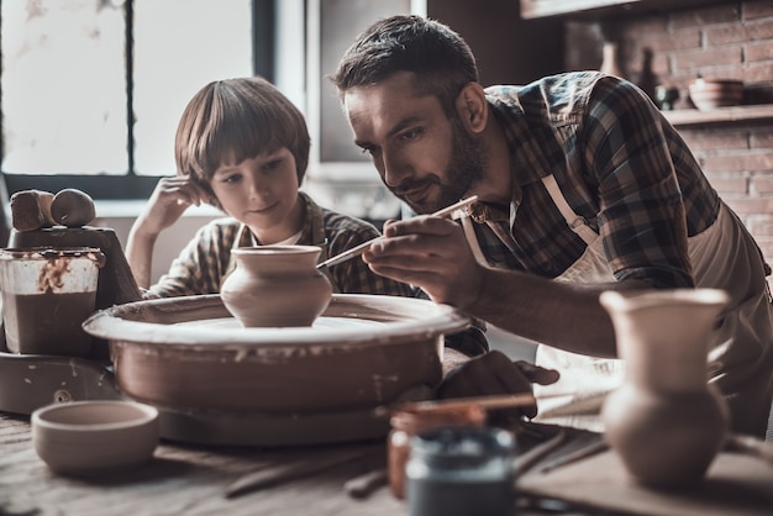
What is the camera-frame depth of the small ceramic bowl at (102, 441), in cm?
126.2
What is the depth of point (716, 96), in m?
3.961
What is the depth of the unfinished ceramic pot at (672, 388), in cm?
103.4
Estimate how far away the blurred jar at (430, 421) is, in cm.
111.2
